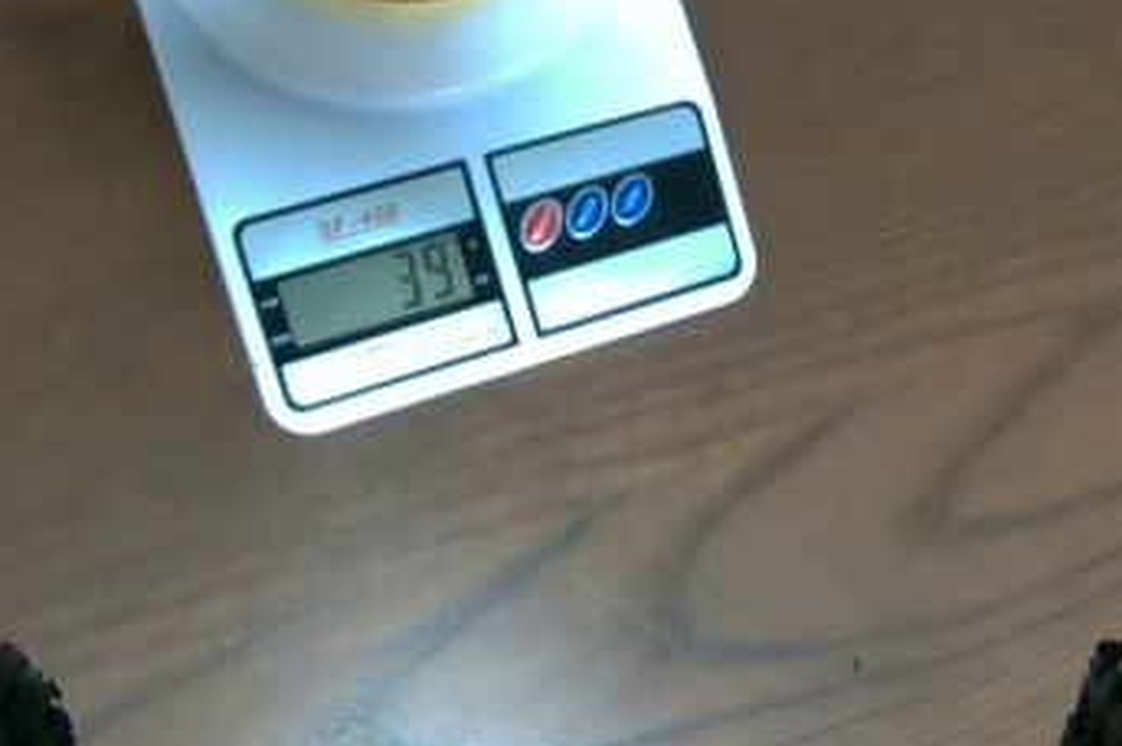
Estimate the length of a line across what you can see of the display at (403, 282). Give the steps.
Actual span ≈ 5.1 cm
Edges: (290, 316), (465, 264)
Span in pixels = sqrt((465 - 290)^2 + (316 - 264)^2) = 183 px
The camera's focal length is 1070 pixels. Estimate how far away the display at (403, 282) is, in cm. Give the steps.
Depth = focal length * actual span / span in pixels = 1070 * 5.1 / 183 = 29.8 cm
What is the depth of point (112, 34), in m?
0.311
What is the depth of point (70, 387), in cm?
29.9
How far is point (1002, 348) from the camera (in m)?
0.360
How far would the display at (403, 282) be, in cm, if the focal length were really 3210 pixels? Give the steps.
Depth = focal length * actual span / span in pixels = 3210 * 5.1 / 183 = 89.5 cm
